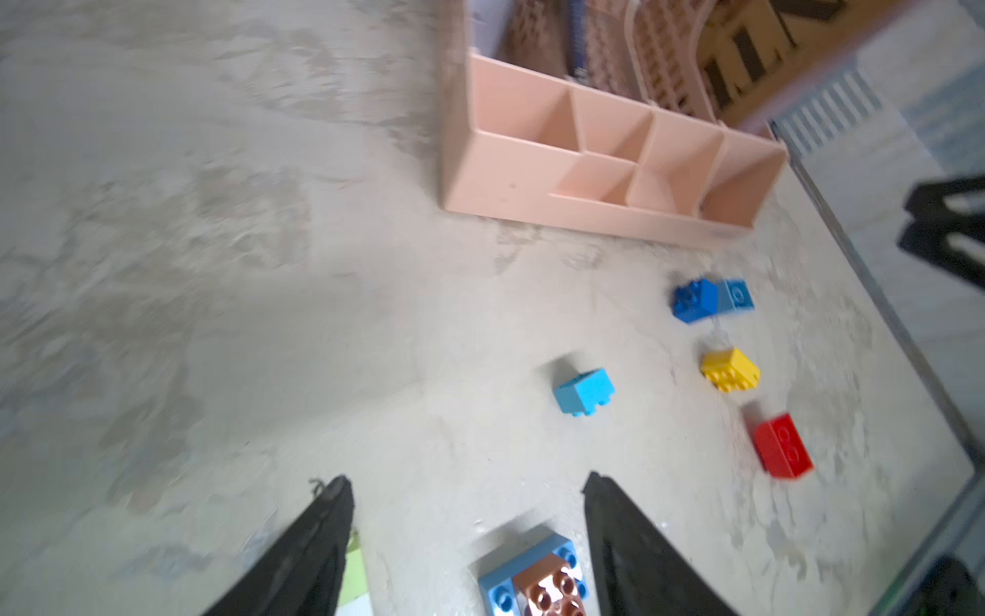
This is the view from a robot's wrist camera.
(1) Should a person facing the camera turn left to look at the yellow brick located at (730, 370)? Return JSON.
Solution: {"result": "yes"}
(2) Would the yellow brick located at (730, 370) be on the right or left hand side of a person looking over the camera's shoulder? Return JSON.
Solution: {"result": "right"}
